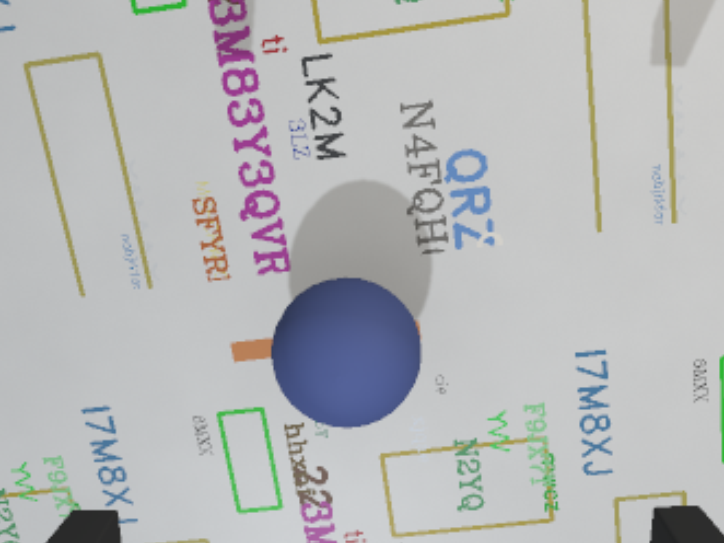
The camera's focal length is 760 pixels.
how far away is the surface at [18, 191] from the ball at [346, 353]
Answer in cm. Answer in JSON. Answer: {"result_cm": 11.7}
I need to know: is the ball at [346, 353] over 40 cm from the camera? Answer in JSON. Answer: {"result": false}
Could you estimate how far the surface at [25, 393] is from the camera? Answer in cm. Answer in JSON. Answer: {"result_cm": 25.0}
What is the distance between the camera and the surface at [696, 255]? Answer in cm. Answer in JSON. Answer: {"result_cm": 22.6}
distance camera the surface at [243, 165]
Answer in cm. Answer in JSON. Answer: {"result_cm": 22.8}
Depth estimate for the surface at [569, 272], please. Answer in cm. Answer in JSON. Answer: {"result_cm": 23.0}
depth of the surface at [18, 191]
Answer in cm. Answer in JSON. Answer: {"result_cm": 23.4}
